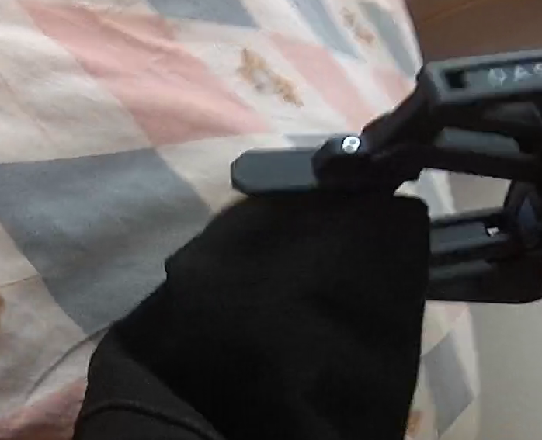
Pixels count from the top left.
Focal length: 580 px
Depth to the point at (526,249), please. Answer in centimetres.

I'd say 22.0 cm.

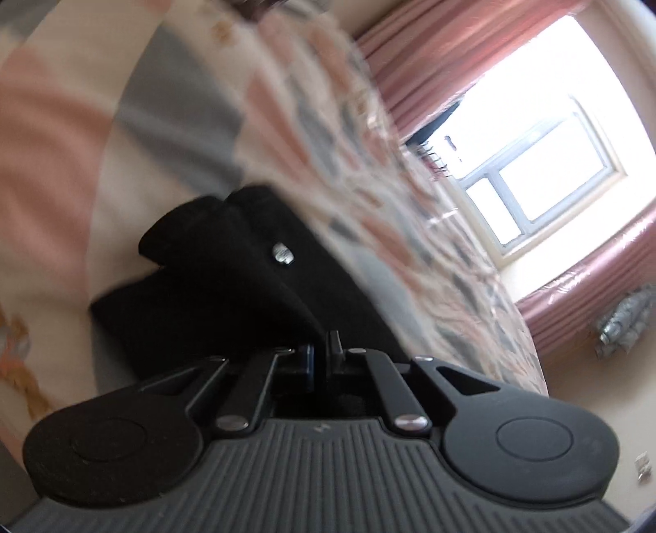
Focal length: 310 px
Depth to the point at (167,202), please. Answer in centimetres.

I'd say 19.6 cm.

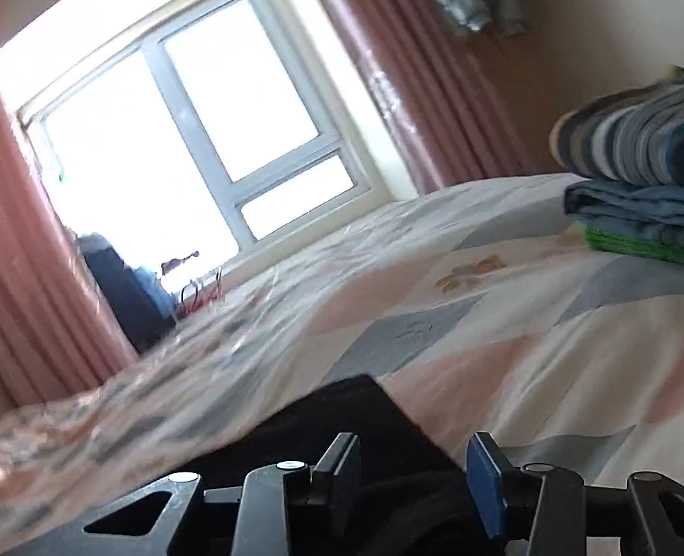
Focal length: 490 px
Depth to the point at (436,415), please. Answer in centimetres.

I'd say 31.9 cm.

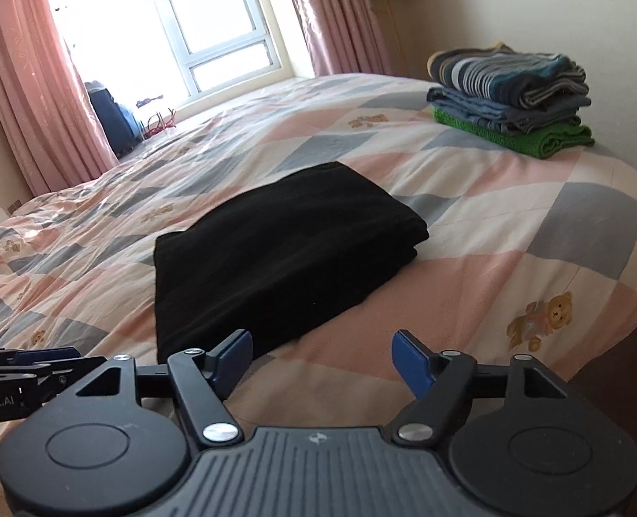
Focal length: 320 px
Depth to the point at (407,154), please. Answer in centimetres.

I'd say 46.9 cm.

